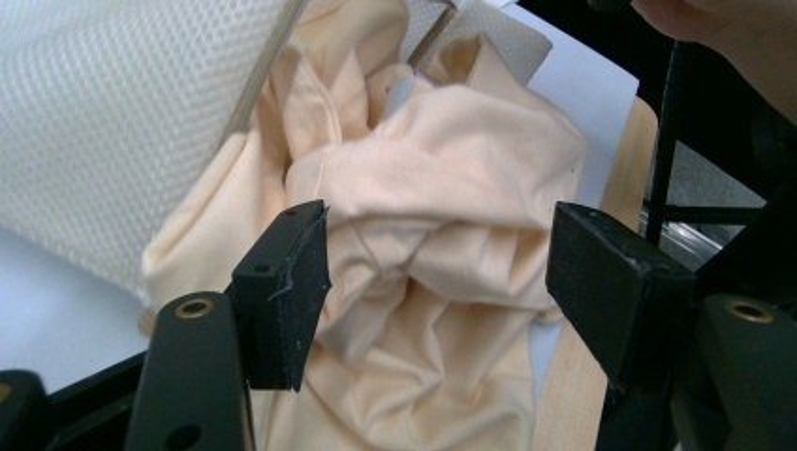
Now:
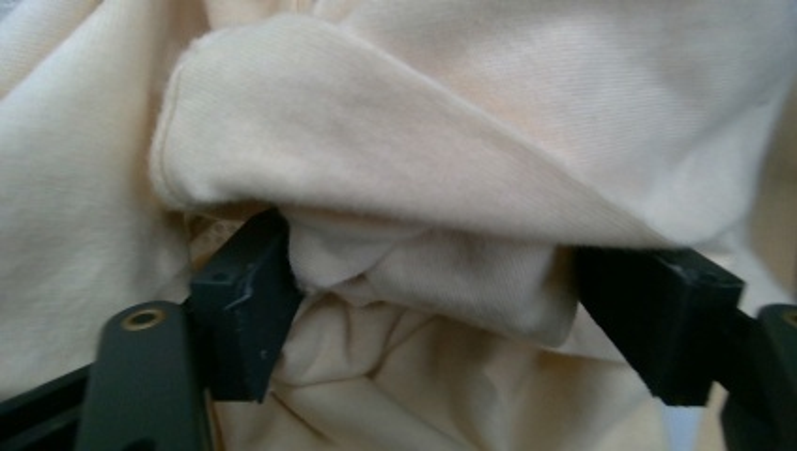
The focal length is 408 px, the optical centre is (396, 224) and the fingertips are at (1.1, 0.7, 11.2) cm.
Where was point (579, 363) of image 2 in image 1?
[490, 308]
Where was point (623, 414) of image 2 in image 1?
[509, 344]
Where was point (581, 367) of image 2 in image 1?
[490, 310]
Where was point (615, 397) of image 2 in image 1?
[505, 331]
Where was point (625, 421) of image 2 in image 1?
[510, 351]
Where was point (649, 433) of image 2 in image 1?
[523, 360]
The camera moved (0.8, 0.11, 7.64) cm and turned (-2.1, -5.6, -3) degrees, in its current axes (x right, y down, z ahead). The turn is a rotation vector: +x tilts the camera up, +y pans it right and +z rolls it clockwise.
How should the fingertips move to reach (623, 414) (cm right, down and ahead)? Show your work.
Same point in image 1: (509, 344)
Lens distortion: small
With the camera's turn undone = (509, 344) rotated by (2.1, 5.6, 3) degrees = (546, 338)
Disparity in x = 546 - 623 = -77 px
Pixels from centre = 546 - 396 = 150 px
Depth = (focal length * move right - pixels from centre * move ahead) / disparity = (408 * 0.8 - 150 * 7.64) / (-77) = (326.4 - 1146) / (-77) = -819.6 / (-77) = 10.6 cm
Right of the camera = (x - centre x) * depth / focal length = (623 - 396) * 10.6 / 408 = 5.9 cm
Down from the camera = (y - centre y) * depth / focal length = (414 - 224) * 10.6 / 408 = 4.9 cm
Offset = (right, down, depth) - fingertips = (5.9, 4.9, 10.6) - (1.1, 0.7, 11.2) = (4.8, 4.2, -0.6) cm
Would closing now pinch that exact spot? no
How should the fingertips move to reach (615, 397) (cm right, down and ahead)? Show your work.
Same point in image 1: (505, 331)
Lens distortion: small
With the camera's turn undone = (505, 331) rotated by (2.1, 5.6, 3) degrees = (542, 325)
Disparity in x = 542 - 615 = -73 px
Pixels from centre = 542 - 396 = 146 px
Depth = (focal length * move right - pixels from centre * move ahead) / disparity = (408 * 0.8 - 146 * 7.64) / (-73) = (326.4 - 1115.44) / (-73) = -789.04 / (-73) = 10.8 cm
Right of the camera = (x - centre x) * depth / focal length = (615 - 396) * 10.8 / 408 = 5.8 cm
Down from the camera = (y - centre y) * depth / focal length = (397 - 224) * 10.8 / 408 = 4.6 cm
Offset = (right, down, depth) - fingertips = (5.8, 4.6, 10.8) - (1.1, 0.7, 11.2) = (4.7, 3.9, -0.4) cm
Would closing now pinch that exact spot? no
